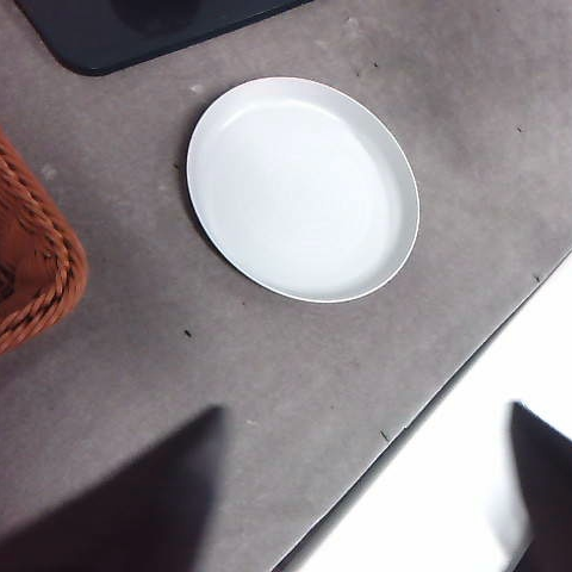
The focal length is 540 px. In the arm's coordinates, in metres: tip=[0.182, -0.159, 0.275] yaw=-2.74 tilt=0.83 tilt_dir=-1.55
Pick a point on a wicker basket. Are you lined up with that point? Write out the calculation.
Wicker basket: pixel (31, 259)
Going straight down, the gripper lands at: (218, 482)
Gap right in the image: about -0.117 m
Gap up in the image: about 0.109 m
Image right, in the arm's axes = (cos(yaw), sin(yaw)) = (cos(-2.74), sin(-2.74)) = (-0.920, -0.391)
Image up, in the arm's axes = (-sin(yaw), cos(yaw)) = (0.391, -0.920)
Move = gap right * image right + gap up * image up = -0.117 * (-0.920, -0.391) + 0.109 * (0.391, -0.920) = (0.150, -0.055) m
Goal = tip + move = (0.182, -0.159) + (0.150, -0.055) = (0.332, -0.214) m
Length of the move = sqrt(0.150^2 + (-0.055)^2) = 0.160 m
Lined up (within 0.02 m)? 0.160 >= 0.02, so no
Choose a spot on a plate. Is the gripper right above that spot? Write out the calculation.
Plate: pixel (302, 179)
Going straight down, the gripper lands at: (218, 482)
Gap right in the image: about 0.041 m
Gap up in the image: about 0.226 m
Image right, in the arm's axes = (cos(yaw), sin(yaw)) = (cos(-2.74), sin(-2.74)) = (-0.920, -0.391)
Image up, in the arm's axes = (-sin(yaw), cos(yaw)) = (0.391, -0.920)
Move = gap right * image right + gap up * image up = 0.041 * (-0.920, -0.391) + 0.226 * (0.391, -0.920) = (0.051, -0.224) m
Goal = tip + move = (0.182, -0.159) + (0.051, -0.224) = (0.233, -0.383) m
Length of the move = sqrt(0.051^2 + (-0.224)^2) = 0.230 m
Lined up (within 0.02 m)? 0.230 >= 0.02, so no
